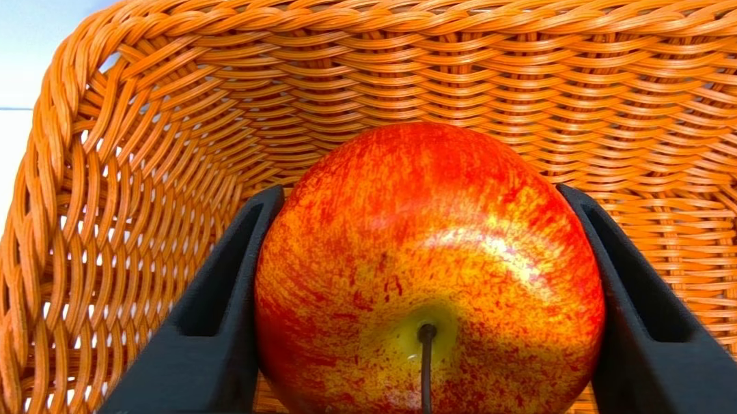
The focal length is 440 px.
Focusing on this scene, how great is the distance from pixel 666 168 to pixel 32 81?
1.013 ft

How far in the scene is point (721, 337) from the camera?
0.182 m

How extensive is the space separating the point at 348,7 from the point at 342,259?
9.8 cm

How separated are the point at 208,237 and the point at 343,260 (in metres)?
0.140

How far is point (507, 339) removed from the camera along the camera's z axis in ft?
0.252

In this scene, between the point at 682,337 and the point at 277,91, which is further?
the point at 277,91

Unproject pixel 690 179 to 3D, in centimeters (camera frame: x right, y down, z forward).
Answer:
(14.3, -1.2, 19.2)

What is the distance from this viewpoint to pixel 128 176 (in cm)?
15.6

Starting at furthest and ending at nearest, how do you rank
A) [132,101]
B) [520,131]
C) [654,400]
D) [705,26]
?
[520,131], [132,101], [705,26], [654,400]

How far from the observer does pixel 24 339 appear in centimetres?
11.9

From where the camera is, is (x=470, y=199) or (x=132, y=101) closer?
(x=470, y=199)

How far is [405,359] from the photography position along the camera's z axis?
80 millimetres

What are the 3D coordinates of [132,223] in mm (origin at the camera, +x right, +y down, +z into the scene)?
(-84, 6, 159)

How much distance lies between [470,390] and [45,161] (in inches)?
5.24

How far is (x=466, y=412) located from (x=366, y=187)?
46mm

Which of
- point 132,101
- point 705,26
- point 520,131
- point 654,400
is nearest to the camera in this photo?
point 654,400

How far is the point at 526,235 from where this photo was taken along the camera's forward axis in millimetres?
77

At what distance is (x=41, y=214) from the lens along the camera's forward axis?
0.127 m

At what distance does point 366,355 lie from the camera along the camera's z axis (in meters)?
0.079

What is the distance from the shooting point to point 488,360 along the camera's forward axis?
0.079 meters

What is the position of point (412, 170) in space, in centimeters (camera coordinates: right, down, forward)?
(0.8, -0.6, 8.0)

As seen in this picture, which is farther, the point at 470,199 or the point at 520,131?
the point at 520,131

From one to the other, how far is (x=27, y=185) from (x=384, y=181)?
11.3 centimetres
